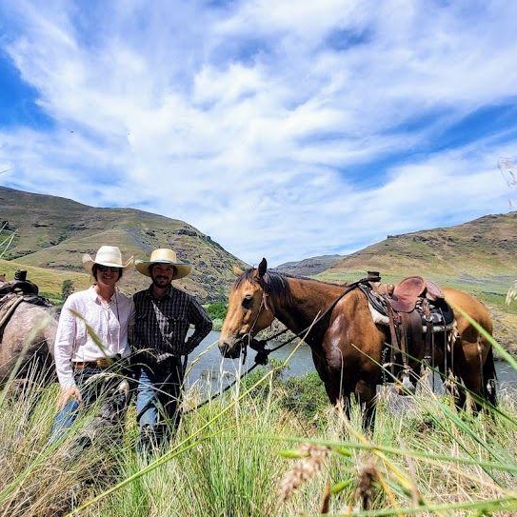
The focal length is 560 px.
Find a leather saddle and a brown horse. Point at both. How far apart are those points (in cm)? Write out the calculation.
Leather saddle: at (412, 326), depth ≈ 499.6 cm
Brown horse: at (355, 336), depth ≈ 474.1 cm
Gap in the image plane ≈ 54.8 cm
Depth gap = 499.6 − 474.1 = 25.5 cm
Distance = √(gap in the image plane² + depth gap²) = √(54.8² + 25.5²) = 60.4 cm
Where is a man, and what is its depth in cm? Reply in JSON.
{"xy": [163, 347], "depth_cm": 389.6}
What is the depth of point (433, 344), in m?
4.936
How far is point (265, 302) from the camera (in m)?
4.587
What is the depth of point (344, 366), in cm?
466.4
